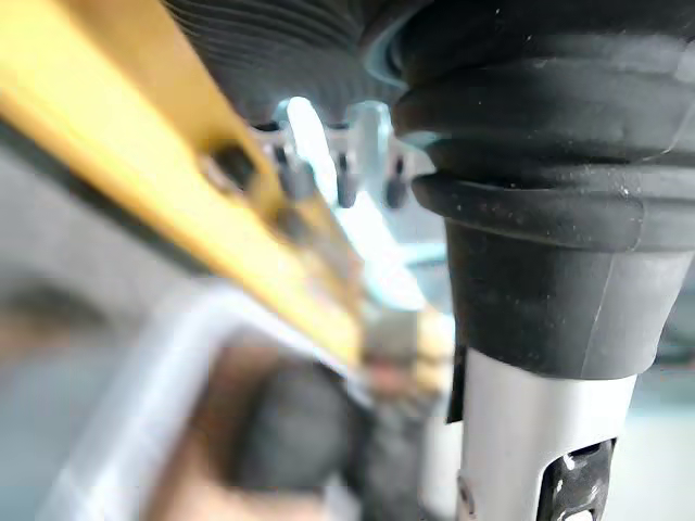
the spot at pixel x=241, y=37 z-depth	7.6 cm
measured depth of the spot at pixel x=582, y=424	8.0 cm
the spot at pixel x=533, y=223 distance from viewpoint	6.2 cm
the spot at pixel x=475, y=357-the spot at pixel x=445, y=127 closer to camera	the spot at pixel x=445, y=127
